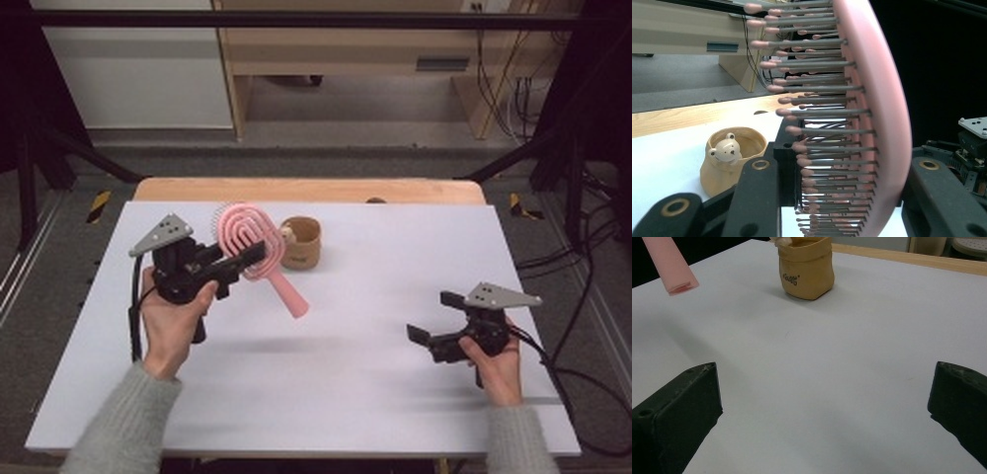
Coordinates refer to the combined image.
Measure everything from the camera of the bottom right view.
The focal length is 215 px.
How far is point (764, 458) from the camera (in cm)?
16.1
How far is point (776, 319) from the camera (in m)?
0.298
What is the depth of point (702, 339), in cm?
29.3
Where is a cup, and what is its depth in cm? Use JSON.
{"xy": [807, 271], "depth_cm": 28.5}
